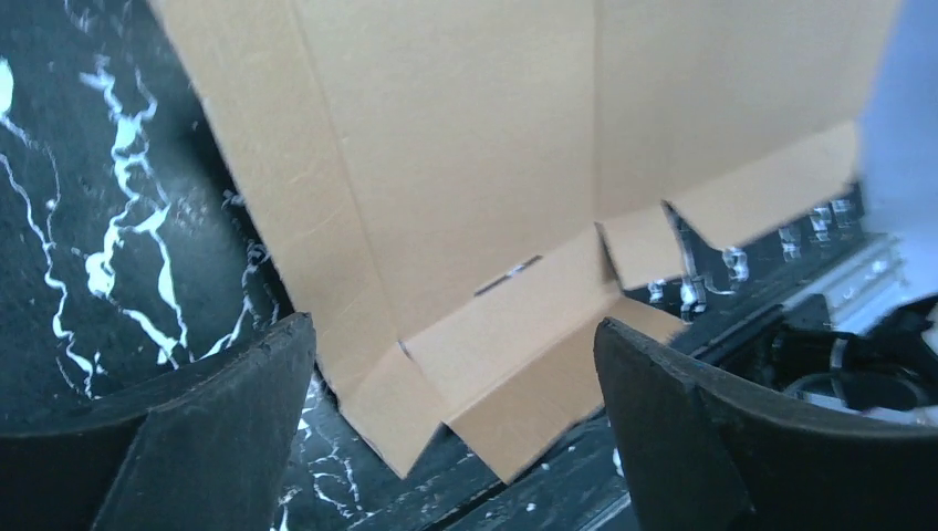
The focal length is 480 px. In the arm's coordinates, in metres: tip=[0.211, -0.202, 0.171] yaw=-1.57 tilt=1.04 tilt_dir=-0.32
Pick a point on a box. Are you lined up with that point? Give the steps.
Box: at (464, 141)
Going straight down, the gripper lands at: (335, 317)
Offset right in the picture ≈ 0.067 m
Offset up in the picture ≈ 0.107 m
Picture right, in the arm's axes = (cos(yaw), sin(yaw)) = (cos(-1.57), sin(-1.57)) = (0.001, -1.000)
Picture up, in the arm's axes = (-sin(yaw), cos(yaw)) = (1.000, 0.001)
Move = offset right × picture right + offset up × picture up = 0.067 × (0.001, -1.000) + 0.107 × (1.000, 0.001) = (0.107, -0.067) m
Goal = tip + move = (0.211, -0.202) + (0.107, -0.067) = (0.318, -0.269) m
Distance to move = √(0.107² + (-0.067)²) = 0.126 m
Lined up (within 0.02 m)? 0.126 ≥ 0.02, so no
